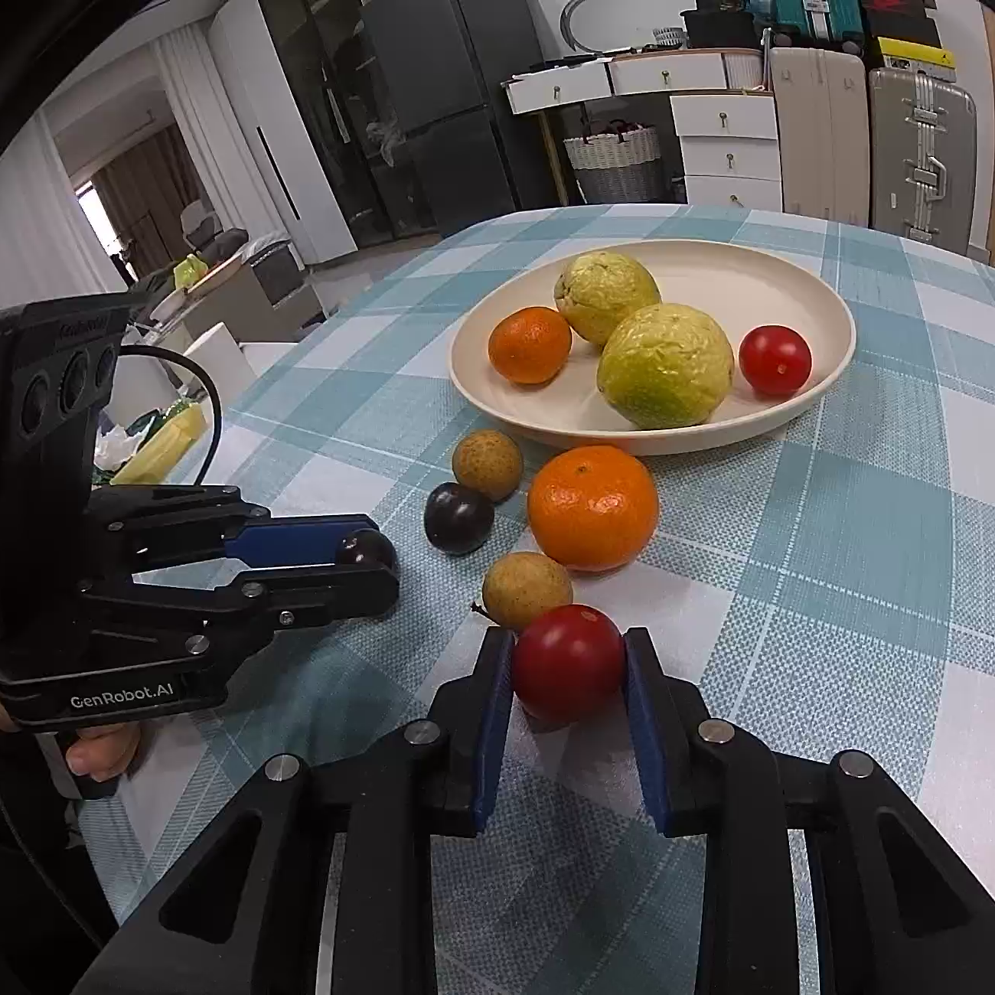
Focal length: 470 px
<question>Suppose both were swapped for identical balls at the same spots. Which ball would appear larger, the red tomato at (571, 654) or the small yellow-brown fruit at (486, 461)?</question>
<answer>the red tomato</answer>
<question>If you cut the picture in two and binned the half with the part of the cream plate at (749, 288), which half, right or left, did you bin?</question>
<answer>right</answer>
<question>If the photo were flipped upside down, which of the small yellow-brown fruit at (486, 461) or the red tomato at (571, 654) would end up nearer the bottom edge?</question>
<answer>the small yellow-brown fruit</answer>
